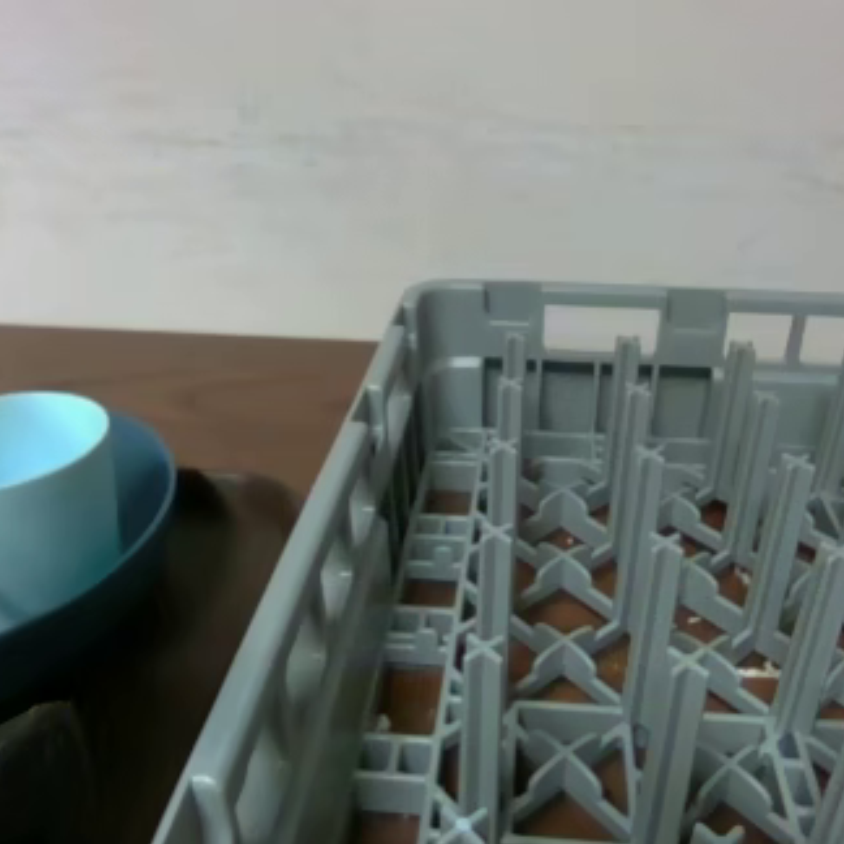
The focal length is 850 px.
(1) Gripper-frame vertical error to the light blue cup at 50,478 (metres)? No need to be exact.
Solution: Down 0.05 m
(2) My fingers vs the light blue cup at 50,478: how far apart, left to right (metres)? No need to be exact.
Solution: Left 0.15 m
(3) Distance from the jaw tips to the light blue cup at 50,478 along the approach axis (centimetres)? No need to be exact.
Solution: ~19 cm
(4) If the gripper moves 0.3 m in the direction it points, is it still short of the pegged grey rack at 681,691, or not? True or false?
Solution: False
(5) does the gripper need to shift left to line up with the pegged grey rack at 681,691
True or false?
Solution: False
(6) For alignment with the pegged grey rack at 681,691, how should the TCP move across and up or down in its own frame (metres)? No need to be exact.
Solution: Right 0.05 m and down 0.08 m
